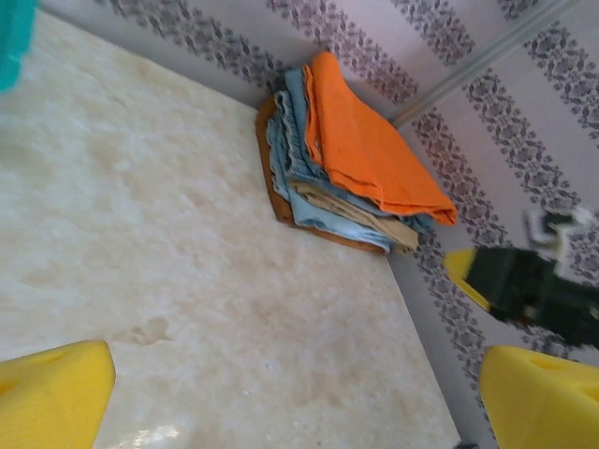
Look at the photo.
The estimated depth of the teal basket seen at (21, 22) from the camera is 12.1 inches.
Pointing the TCP at the teal basket means moving it in the image up.
With respect to the fingers, the teal basket is located on the left.
